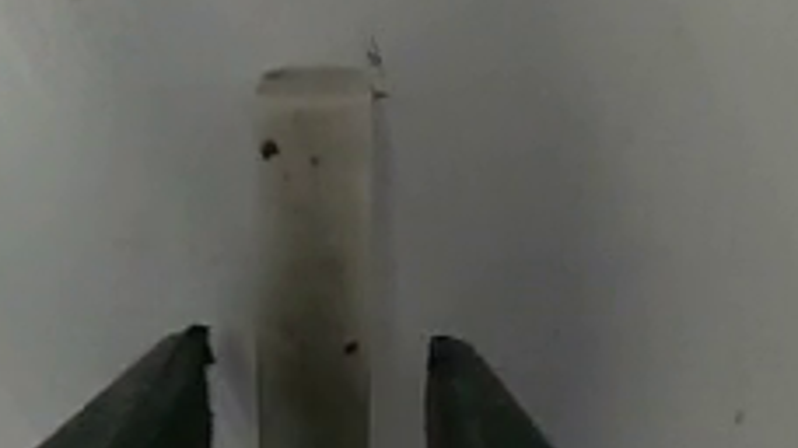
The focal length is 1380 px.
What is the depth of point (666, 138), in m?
0.156
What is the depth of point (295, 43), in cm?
15.1
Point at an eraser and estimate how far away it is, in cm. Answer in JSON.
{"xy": [316, 113], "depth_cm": 13.5}
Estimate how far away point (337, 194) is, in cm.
13.7
